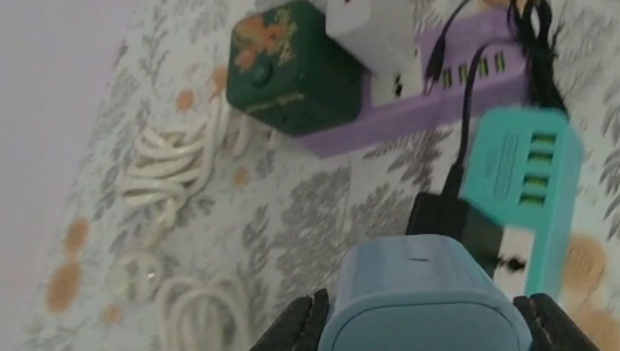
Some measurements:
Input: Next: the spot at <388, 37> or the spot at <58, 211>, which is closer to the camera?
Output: spot at <388, 37>
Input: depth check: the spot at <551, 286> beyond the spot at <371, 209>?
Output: No
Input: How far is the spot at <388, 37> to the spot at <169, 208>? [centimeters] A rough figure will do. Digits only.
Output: 22
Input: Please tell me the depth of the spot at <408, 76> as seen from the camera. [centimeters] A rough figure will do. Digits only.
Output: 34
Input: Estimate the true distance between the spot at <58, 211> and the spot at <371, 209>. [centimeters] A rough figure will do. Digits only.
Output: 31
